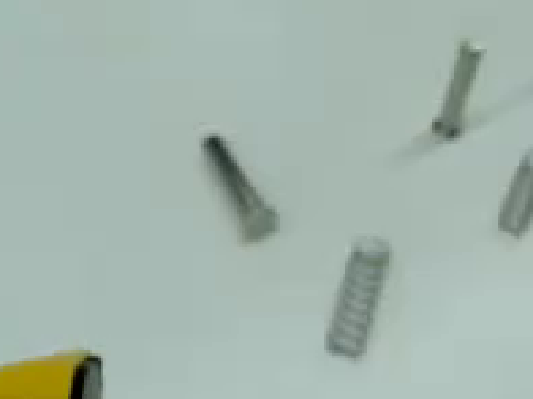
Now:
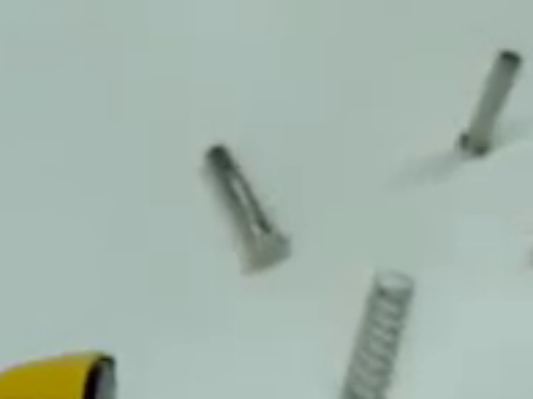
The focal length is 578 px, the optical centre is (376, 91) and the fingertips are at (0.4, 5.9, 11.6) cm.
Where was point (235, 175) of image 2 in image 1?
[228, 159]
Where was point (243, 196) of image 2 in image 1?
[236, 177]
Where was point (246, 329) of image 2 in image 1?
[237, 297]
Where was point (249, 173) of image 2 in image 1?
[241, 158]
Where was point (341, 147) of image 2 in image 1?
[324, 134]
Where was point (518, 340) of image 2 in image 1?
[487, 297]
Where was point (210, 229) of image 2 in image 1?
[206, 206]
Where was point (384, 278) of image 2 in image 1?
[363, 243]
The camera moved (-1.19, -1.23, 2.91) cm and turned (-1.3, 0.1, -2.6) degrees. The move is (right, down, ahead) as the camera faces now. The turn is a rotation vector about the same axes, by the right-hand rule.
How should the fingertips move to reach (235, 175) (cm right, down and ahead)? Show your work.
Same point in image 1: (228, 159)
Lens distortion: small
Corrected for the turn = (228, 159) rotated by (1.3, -0.1, 2.6) degrees = (225, 139)
Parallax in y = 139 − 175 = -36 px
Pixels from centre = 139 − 91 = 48 px
Depth = (focal length × move down − pixels from centre × move ahead) ÷ parallax = (578 × (-1.23) − 48 × 2.91) ÷ (-36) = (-710.94 − 139.68) ÷ (-36) = -850.62 ÷ (-36) = 23.6 cm
Right of the camera ≈ -5.9 cm
Down from the camera ≈ 3.5 cm
Offset = (right, down, depth) − fingertips = (-5.9, 3.5, 23.6) − (0.4, 5.9, 11.6) = (-6.3, -2.4, 12.0) cm
Between the fingers? no
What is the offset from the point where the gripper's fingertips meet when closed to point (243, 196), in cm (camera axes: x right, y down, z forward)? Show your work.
Same point in image 1: (236, 177)
Lens distortion: small
Corrected for the turn = (236, 177) rotated by (1.3, -0.1, 2.6) degrees = (232, 157)
Parallax in y = 157 − 196 = -39 px
Pixels from centre = 157 − 91 = 66 px
Depth = (focal length × move down − pixels from centre × move ahead) ÷ parallax = (578 × (-1.23) − 66 × 2.91) ÷ (-39) = (-710.94 − 192.06) ÷ (-39) = -903 ÷ (-39) = 23.2 cm
Right of the camera ≈ -5.5 cm
Down from the camera ≈ 4.4 cm
Offset = (right, down, depth) − fingertips = (-5.5, 4.4, 23.2) − (0.4, 5.9, 11.6) = (-5.9, -1.5, 11.6) cm
Between the fingers? no
